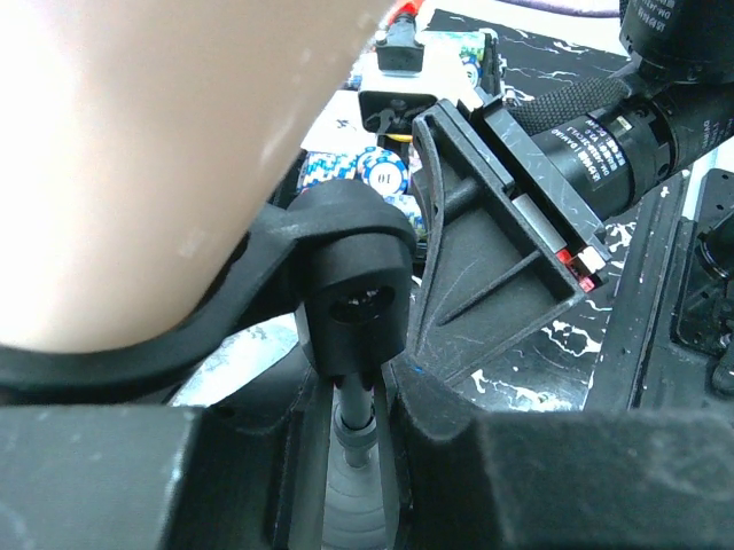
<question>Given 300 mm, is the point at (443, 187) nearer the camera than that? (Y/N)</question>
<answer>Y</answer>
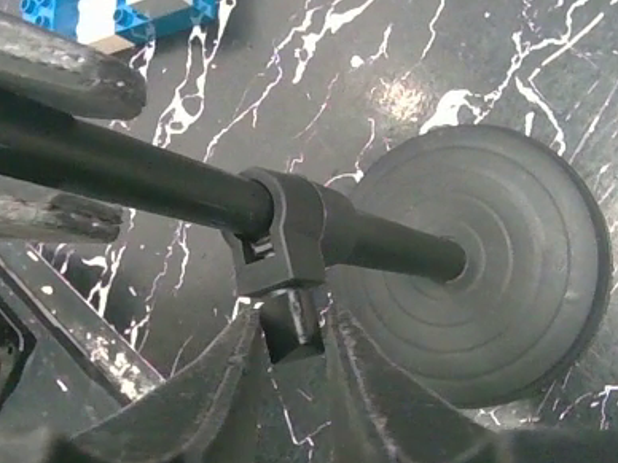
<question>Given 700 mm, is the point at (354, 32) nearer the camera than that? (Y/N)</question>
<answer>Y</answer>
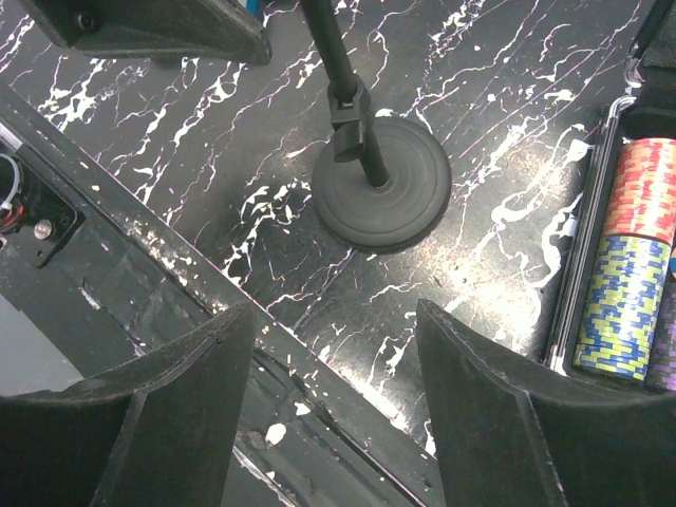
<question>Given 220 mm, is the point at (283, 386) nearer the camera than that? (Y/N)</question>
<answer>N</answer>
